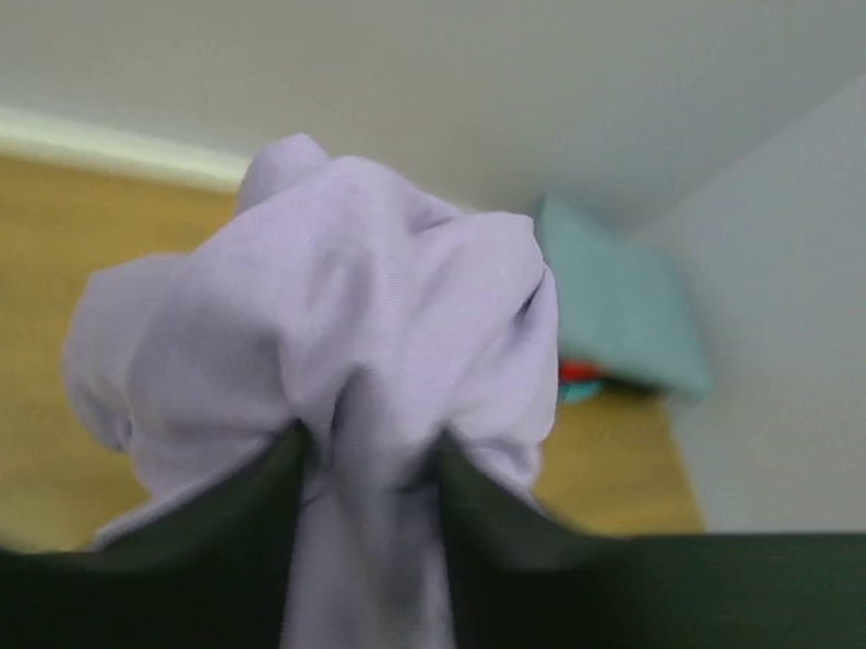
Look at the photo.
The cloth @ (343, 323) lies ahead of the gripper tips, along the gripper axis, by eleven millimetres.
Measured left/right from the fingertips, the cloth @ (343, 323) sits five millimetres left.
